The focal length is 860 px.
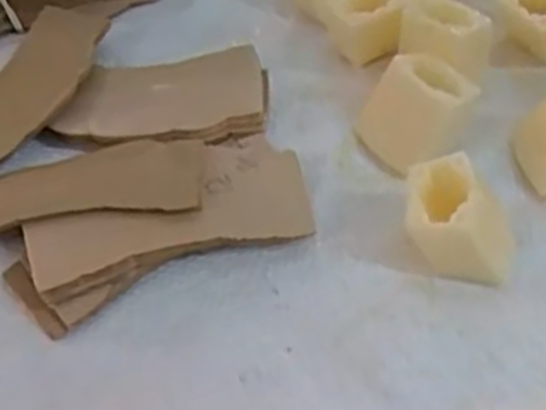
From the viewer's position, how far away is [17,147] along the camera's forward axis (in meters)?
0.376

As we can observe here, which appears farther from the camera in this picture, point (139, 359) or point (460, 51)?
point (460, 51)

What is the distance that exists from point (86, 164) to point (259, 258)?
8.6cm

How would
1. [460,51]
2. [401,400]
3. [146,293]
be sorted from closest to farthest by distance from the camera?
[401,400] → [146,293] → [460,51]

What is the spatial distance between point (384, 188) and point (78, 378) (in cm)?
14.7

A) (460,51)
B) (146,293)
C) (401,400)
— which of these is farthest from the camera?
(460,51)

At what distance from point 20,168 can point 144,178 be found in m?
0.062

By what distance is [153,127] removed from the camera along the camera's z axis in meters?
0.382

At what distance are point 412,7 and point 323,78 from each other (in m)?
0.055

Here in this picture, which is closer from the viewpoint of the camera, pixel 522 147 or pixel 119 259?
pixel 119 259

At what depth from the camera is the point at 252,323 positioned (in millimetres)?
330

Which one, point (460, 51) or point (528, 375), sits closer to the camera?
point (528, 375)

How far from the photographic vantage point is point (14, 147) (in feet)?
1.231

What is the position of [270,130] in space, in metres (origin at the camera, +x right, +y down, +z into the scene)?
(-0.001, -0.033, 0.385)

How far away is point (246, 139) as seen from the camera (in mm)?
380

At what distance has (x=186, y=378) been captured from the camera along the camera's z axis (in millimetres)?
314

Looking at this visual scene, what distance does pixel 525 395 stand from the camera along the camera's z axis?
12.12 inches

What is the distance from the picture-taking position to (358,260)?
345 mm

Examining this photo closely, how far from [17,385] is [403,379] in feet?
0.460

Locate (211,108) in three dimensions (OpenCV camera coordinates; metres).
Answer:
(-0.028, -0.044, 0.386)

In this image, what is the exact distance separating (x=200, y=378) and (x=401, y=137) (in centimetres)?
13.5

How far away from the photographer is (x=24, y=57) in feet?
1.339

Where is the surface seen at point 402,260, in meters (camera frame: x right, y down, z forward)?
(0.051, 0.022, 0.341)
